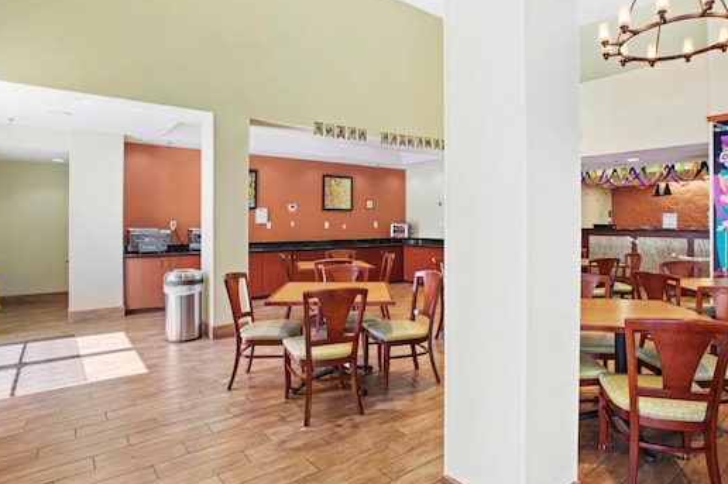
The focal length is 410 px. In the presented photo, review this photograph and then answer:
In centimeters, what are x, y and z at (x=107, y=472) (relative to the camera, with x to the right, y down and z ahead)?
(-140, 126, 244)

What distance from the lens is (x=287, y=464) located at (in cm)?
240

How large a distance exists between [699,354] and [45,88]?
523 cm

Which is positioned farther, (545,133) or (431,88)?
(431,88)

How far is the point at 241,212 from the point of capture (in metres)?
5.09

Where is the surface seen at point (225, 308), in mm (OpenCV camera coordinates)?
(-1617, 769, 5042)

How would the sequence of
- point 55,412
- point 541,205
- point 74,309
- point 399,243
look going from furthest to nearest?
1. point 399,243
2. point 74,309
3. point 55,412
4. point 541,205

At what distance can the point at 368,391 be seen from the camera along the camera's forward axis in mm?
3388

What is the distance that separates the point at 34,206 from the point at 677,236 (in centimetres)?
1148

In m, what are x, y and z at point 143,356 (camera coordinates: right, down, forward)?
(-2.23, 1.15, 4.45)

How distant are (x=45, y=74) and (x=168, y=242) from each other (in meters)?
3.18

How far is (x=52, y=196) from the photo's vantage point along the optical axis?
7.80m

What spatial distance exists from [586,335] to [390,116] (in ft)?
13.7

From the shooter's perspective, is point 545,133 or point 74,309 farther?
point 74,309

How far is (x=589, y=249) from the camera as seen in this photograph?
8.53 meters

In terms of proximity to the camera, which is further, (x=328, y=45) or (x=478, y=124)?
(x=328, y=45)

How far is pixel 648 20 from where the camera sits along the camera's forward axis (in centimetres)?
662

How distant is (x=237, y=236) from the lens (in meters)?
5.07

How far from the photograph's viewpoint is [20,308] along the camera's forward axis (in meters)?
6.83

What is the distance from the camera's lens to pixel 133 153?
22.1 ft

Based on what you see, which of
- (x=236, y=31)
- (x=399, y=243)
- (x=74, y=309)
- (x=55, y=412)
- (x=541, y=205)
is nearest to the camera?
(x=541, y=205)

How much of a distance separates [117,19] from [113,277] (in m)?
3.53

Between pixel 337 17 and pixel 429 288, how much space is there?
412 centimetres
